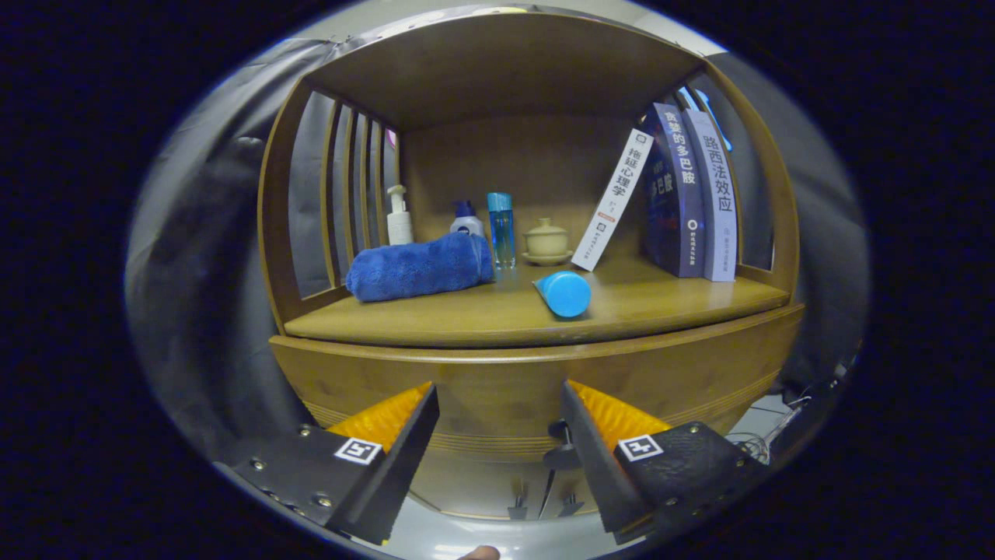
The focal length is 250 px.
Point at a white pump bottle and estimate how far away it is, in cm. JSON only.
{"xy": [398, 218], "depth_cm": 40.2}
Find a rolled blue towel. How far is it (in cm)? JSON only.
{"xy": [420, 268], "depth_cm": 25.8}
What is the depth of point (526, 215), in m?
0.468
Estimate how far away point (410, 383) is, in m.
0.150
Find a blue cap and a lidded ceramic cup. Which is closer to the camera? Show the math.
Blue cap: pixel (465, 208), depth ≈ 43.2 cm
Lidded ceramic cup: pixel (546, 241), depth ≈ 38.0 cm
Comparison: 38.0 < 43.2
Answer: lidded ceramic cup
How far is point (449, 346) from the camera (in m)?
0.164
